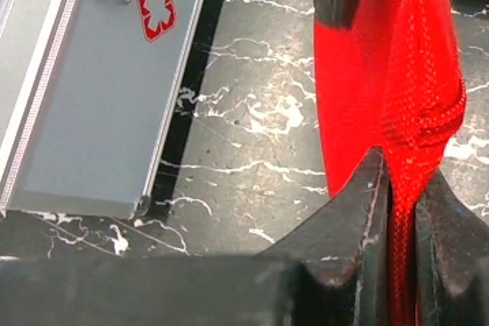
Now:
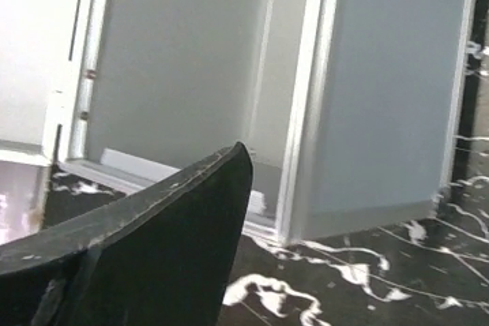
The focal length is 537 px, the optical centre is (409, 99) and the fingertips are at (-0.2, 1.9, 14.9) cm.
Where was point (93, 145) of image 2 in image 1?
out of view
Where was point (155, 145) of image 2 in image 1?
out of view
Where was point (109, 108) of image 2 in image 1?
out of view
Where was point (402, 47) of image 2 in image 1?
[119, 78]
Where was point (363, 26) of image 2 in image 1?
[86, 56]
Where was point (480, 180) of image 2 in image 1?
[183, 200]
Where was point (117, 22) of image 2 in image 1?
out of view
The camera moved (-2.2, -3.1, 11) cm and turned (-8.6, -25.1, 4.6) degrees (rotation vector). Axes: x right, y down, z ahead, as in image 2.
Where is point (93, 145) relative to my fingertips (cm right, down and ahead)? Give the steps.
In image 1: out of view, so can't triangulate
Depth by eye ≈ 26.9 cm
Right of the camera ≈ -16.1 cm
Down from the camera ≈ 2.3 cm
Offset = (right, down, depth) − fingertips = (-16.1, 2.3, 26.9) − (-0.2, 1.9, 14.9) = (-15.9, 0.4, 12.0) cm
Would closing now pinch that exact spot? no
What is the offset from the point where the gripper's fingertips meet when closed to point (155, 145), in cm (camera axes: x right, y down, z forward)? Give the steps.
In image 1: out of view, so can't triangulate
Depth by eye ≈ 29.8 cm
Right of the camera = (x − centre x) × depth ÷ focal length = (155 − 409) × 29.8 ÷ 537 = -14.1 cm
Down from the camera = (y − centre y) × depth ÷ focal length = (145 − 99) × 29.8 ÷ 537 = 2.6 cm
Offset = (right, down, depth) − fingertips = (-14.1, 2.6, 29.8) − (-0.2, 1.9, 14.9) = (-13.9, 0.7, 14.9) cm
Would closing now pinch that exact spot? no
